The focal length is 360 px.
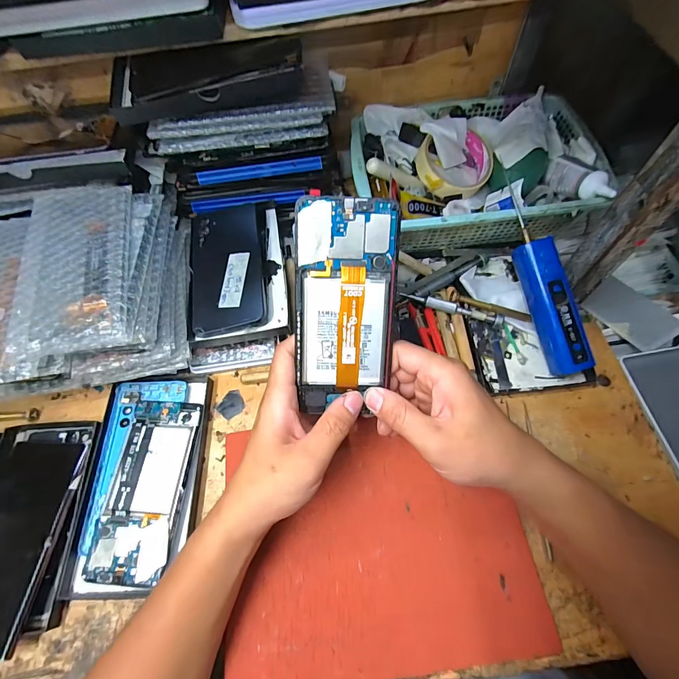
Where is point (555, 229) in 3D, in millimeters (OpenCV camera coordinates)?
(253, -129, 425)

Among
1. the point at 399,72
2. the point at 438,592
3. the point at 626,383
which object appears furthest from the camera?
the point at 399,72

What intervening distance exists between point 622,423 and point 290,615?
341 millimetres

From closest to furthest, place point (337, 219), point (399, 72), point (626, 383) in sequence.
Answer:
point (337, 219)
point (626, 383)
point (399, 72)

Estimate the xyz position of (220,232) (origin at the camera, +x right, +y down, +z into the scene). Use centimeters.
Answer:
(-13.8, -12.4, 41.8)

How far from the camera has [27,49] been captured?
0.973 feet

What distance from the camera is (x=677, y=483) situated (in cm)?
31.4

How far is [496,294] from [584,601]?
0.283m

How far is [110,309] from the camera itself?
0.980ft

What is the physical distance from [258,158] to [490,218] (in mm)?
256

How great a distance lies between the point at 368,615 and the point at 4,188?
0.527m

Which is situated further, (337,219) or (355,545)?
(355,545)

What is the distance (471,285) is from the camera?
15.85 inches

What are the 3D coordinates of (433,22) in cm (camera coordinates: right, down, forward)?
(9.7, -32.4, 37.0)

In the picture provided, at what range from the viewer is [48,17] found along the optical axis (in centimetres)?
28.5

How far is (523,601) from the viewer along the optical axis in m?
0.283

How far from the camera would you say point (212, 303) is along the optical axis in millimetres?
375

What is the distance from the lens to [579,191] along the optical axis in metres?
0.379

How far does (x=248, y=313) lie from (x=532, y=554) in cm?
33.4

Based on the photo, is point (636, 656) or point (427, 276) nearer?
point (636, 656)

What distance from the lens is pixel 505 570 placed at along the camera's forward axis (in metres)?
0.292

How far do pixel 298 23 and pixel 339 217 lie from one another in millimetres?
200

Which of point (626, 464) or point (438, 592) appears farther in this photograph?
point (626, 464)
